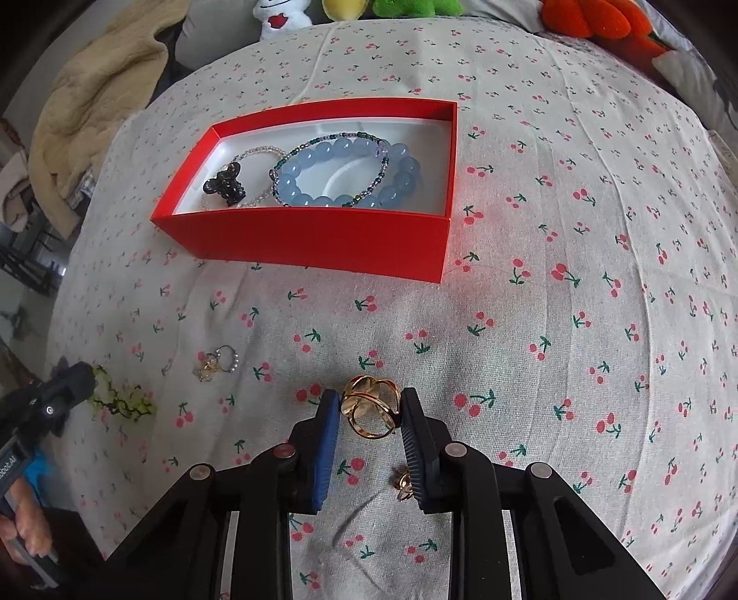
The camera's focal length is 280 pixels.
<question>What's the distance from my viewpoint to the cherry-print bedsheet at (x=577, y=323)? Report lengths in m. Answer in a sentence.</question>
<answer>Its depth is about 0.121 m.</answer>
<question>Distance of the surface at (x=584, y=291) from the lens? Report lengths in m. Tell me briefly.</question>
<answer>Close to 0.126 m.</answer>
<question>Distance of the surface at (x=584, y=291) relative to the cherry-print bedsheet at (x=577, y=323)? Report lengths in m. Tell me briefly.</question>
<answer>Close to 0.021 m.</answer>
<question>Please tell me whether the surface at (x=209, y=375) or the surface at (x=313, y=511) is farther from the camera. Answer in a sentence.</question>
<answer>The surface at (x=209, y=375) sits farther back.</answer>
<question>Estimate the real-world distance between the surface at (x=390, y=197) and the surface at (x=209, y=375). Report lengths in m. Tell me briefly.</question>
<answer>0.142 m</answer>
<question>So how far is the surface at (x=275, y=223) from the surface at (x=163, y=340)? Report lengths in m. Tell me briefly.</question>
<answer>Estimated: 0.125 m.</answer>
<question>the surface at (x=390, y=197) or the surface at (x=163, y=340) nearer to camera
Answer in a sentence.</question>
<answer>The surface at (x=390, y=197) is nearer the lens.</answer>
